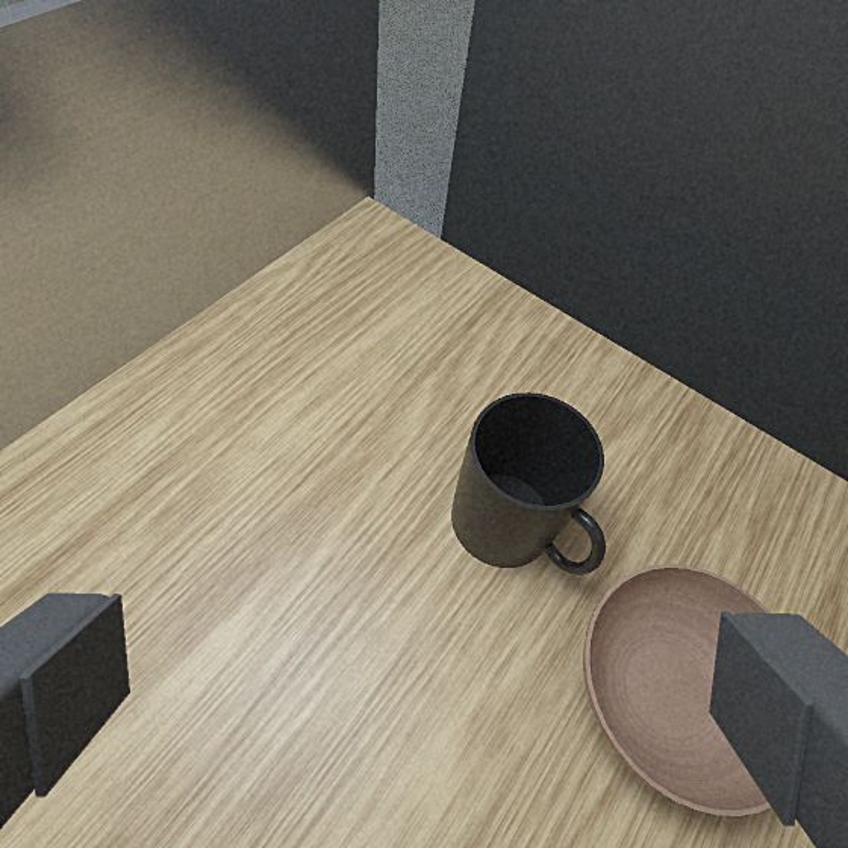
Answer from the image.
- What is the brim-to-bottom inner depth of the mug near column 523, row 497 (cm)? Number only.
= 12.2
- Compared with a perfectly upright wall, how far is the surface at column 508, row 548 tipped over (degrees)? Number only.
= 2
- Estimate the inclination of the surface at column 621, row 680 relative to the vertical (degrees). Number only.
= 83
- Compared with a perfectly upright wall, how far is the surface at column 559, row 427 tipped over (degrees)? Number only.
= 0
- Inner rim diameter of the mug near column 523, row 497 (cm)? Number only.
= 9.0
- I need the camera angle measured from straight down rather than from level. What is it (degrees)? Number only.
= 33
